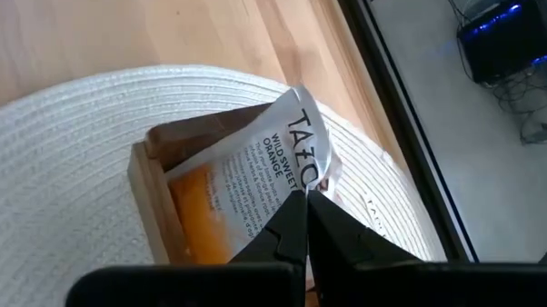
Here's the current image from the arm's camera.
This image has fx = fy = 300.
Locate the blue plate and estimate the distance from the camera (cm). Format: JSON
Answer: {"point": null, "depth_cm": null}
Find the brown wooden box and give the pixel. Format: JSON
Answer: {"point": [156, 201]}
how far away is the white-orange tea sachet at column 257, row 173 from the spot at pixel column 176, row 177
(in cm) Format: JSON
Answer: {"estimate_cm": 4.0}
